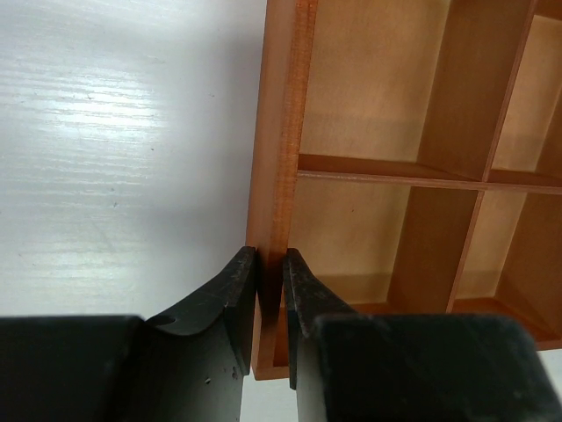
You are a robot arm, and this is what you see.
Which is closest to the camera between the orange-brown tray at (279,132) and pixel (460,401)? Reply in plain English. It's pixel (460,401).
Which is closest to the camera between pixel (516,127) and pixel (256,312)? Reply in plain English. It's pixel (256,312).
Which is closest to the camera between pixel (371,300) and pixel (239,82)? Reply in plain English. It's pixel (239,82).
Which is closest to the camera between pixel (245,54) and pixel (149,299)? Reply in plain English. It's pixel (245,54).
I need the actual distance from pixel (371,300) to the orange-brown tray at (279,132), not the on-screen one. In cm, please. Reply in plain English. About 13 cm.
